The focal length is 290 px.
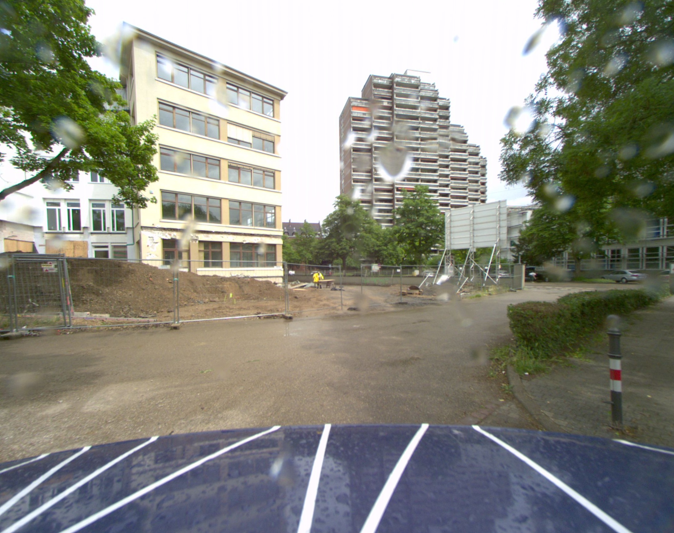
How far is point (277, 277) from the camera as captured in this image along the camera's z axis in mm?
31259

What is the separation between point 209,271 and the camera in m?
26.7

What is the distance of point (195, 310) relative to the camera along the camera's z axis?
1251 cm

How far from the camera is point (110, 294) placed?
1140cm

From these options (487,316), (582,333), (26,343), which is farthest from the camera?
(487,316)

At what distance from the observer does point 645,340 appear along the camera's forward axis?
6.31m

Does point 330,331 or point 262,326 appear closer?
point 330,331

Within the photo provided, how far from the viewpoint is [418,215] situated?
35.3 metres

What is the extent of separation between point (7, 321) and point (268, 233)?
23350 mm

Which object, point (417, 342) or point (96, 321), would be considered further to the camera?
point (96, 321)

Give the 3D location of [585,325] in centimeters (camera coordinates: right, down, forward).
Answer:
(544, 131, 644)

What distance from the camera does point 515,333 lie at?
499 cm

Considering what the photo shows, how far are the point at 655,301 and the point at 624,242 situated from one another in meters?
28.9

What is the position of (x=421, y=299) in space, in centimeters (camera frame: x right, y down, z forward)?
(528, 209, 1823)

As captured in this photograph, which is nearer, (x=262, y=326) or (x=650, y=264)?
(x=262, y=326)

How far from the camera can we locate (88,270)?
1187 cm

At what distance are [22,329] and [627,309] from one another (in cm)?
1776

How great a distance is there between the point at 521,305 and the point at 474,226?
1072 centimetres

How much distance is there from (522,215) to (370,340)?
185 feet

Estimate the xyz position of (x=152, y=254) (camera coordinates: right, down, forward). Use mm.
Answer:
(-15585, -973, 23816)

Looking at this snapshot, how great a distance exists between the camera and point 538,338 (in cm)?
460

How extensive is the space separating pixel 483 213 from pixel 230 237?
22.7m

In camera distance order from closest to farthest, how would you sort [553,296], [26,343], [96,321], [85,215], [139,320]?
[26,343]
[96,321]
[139,320]
[553,296]
[85,215]
